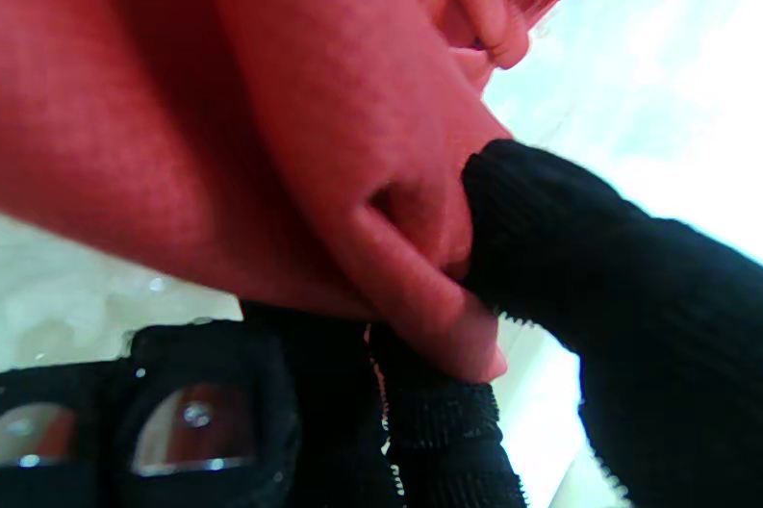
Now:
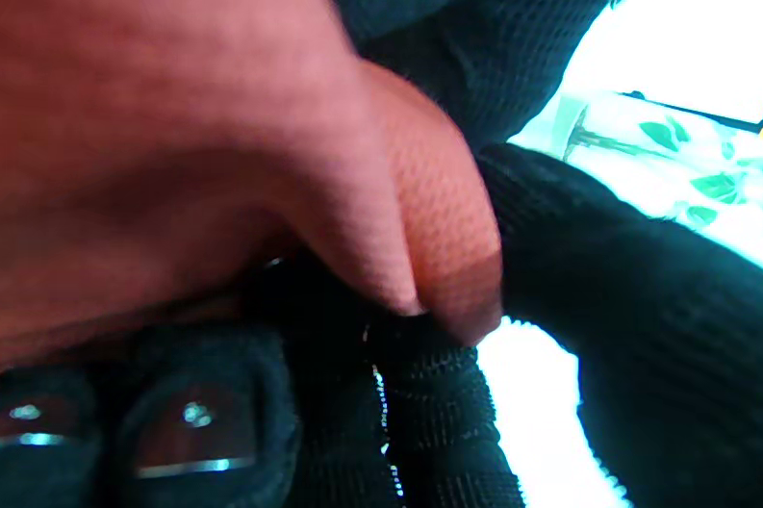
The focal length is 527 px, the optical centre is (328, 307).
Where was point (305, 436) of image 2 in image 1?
on the gripper
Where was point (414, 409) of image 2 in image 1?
on the gripper
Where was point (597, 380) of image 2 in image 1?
on the gripper
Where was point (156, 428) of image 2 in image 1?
on the gripper
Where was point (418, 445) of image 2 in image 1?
on the gripper
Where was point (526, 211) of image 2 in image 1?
on the gripper
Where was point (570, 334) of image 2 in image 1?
on the gripper
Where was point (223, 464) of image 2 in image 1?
moved
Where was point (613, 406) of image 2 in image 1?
on the gripper
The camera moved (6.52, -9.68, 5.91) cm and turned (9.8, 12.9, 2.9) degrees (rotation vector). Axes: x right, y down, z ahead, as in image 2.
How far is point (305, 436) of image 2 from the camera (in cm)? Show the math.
Same point in image 1: it moves with the camera, so can't triangulate
Depth by eye: about 9.4 cm
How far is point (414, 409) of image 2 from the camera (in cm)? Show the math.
Same point in image 1: it moves with the camera, so can't triangulate
Depth by eye: about 10.1 cm
